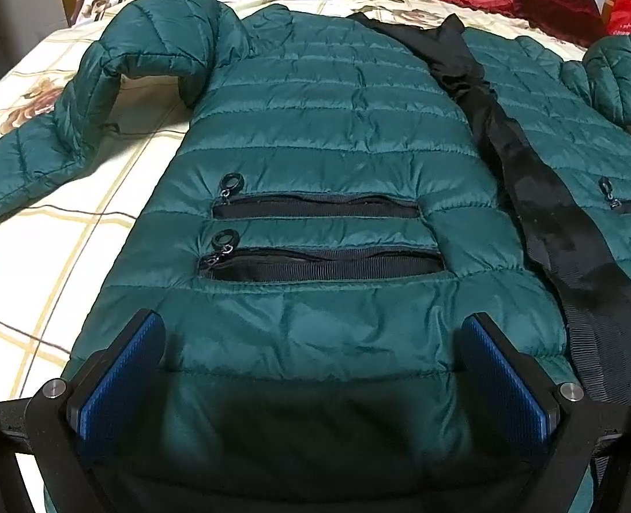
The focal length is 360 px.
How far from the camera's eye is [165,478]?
0.318 ft

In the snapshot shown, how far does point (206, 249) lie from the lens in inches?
6.37

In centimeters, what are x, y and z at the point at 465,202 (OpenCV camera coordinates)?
(8.0, -2.8, 17.6)

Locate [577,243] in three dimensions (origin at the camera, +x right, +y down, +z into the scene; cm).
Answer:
(14.2, -0.3, 15.5)

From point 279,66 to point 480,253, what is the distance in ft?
0.77

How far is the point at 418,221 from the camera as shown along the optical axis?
170mm

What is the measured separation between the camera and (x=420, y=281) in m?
0.14

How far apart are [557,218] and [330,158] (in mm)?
139

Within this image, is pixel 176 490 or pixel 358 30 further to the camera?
pixel 358 30

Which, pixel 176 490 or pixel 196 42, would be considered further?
pixel 196 42

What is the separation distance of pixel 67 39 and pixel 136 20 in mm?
413

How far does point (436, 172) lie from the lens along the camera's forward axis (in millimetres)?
192

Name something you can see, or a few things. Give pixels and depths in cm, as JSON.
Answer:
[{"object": "black strip", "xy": [536, 212], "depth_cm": 16.6}, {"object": "big green coat", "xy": [316, 142], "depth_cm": 21.1}]

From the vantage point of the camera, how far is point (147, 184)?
8.91 inches

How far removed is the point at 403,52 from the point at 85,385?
1.271ft

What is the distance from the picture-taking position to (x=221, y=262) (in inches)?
6.17

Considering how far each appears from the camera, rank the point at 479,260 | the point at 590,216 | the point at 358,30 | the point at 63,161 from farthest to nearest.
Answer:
the point at 358,30 → the point at 63,161 → the point at 590,216 → the point at 479,260

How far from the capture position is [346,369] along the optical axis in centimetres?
12.0
